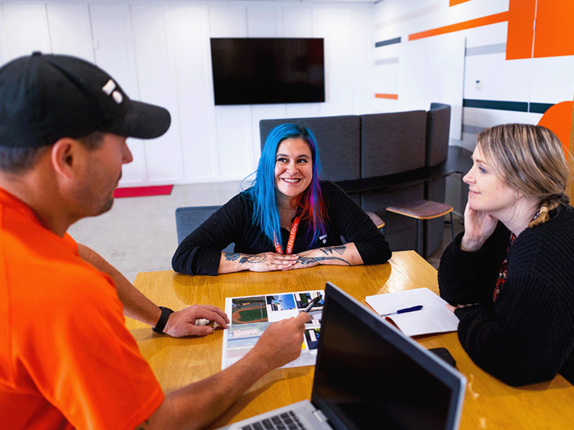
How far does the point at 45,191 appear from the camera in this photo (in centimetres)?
72

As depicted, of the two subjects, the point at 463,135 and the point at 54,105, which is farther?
the point at 463,135

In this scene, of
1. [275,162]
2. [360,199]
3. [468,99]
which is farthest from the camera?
[468,99]

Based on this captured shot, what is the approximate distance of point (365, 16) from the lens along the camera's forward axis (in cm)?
749

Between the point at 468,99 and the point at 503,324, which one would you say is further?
the point at 468,99

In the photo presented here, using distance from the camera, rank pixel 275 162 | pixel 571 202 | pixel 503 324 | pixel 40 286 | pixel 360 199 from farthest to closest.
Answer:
pixel 360 199 > pixel 571 202 > pixel 275 162 > pixel 503 324 > pixel 40 286

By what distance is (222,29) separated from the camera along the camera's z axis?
6.98 meters

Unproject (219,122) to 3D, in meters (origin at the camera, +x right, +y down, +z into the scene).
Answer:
(-1.13, -1.55, 7.22)

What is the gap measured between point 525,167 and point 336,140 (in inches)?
97.4

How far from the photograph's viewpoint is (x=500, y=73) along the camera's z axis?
418 cm

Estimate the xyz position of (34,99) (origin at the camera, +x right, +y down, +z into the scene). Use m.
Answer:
(-0.38, -0.17, 0.66)

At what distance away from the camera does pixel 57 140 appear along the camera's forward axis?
2.23 ft

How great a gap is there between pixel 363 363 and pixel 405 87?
6.23 metres

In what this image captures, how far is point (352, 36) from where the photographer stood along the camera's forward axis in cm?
750

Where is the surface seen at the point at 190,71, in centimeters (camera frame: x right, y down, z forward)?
(-157, -233, 702)

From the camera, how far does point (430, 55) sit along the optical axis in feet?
18.1

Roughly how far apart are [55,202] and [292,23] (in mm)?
7234

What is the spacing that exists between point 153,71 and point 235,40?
1.41 metres

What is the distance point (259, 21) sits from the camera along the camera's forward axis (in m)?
7.08

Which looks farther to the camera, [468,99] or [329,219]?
[468,99]

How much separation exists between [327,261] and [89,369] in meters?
1.21

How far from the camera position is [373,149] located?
12.4ft

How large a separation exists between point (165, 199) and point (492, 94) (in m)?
4.50
